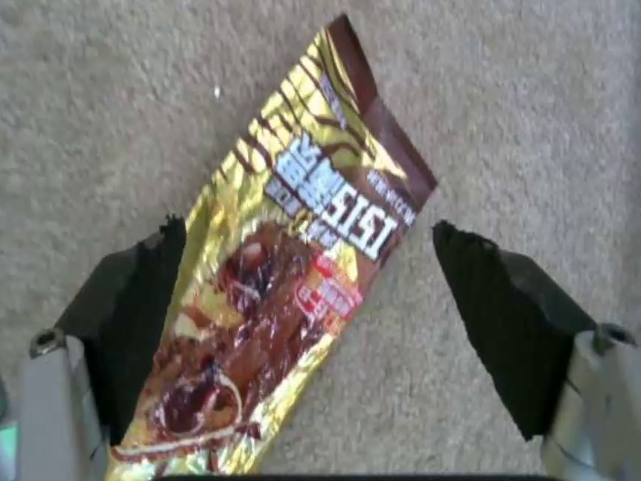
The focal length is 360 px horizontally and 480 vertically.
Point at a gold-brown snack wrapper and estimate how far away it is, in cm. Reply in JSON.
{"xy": [284, 269], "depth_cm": 13.9}
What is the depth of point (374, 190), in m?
0.150
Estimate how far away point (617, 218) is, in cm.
20.4
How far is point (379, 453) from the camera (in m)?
0.160
